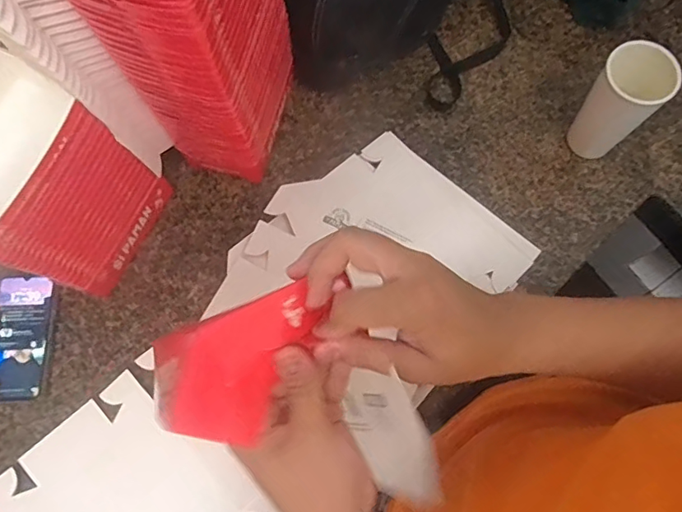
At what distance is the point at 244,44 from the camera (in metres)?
0.53

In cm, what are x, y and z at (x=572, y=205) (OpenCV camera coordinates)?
(33.1, -7.2, 70.7)

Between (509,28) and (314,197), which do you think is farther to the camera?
(509,28)

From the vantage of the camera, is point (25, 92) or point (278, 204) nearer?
point (25, 92)

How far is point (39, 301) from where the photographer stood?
0.69 meters

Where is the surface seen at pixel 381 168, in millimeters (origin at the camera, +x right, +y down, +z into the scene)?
(59, -125, 724)

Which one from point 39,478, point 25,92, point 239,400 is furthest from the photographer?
point 39,478

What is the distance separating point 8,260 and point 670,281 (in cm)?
92.7

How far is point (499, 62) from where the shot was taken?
0.78 m

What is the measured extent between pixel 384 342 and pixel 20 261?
41.1cm

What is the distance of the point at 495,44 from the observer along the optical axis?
78.0 centimetres

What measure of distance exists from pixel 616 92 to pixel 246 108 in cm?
43.4

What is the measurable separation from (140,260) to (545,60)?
67.2cm

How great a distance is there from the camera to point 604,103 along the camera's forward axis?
2.010ft

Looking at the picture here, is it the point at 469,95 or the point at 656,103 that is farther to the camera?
the point at 469,95

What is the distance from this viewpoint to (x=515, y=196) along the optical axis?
71.8 cm

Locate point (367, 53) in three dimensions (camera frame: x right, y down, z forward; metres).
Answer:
(0.037, -0.273, 0.687)

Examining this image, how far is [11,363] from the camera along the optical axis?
66.8 centimetres

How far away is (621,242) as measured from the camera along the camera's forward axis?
84.8 cm

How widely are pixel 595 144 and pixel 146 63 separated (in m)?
0.57

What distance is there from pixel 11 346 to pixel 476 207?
2.119ft

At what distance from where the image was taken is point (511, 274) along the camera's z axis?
0.68m

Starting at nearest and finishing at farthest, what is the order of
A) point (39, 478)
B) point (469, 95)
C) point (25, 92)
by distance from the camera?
point (25, 92)
point (39, 478)
point (469, 95)
